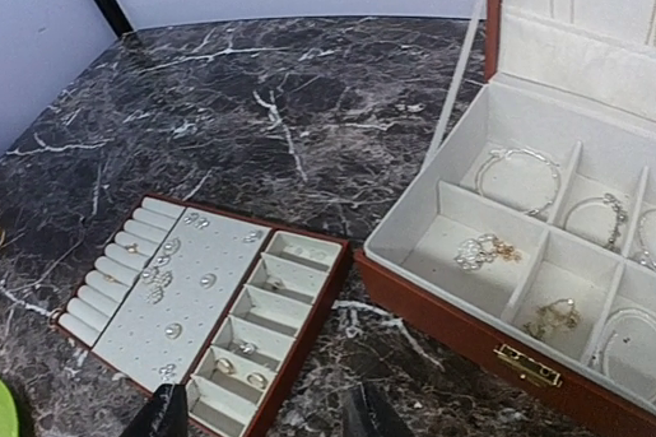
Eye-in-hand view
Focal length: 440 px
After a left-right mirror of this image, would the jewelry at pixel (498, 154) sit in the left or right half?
Left.
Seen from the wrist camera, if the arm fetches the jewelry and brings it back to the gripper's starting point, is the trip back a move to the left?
Yes.
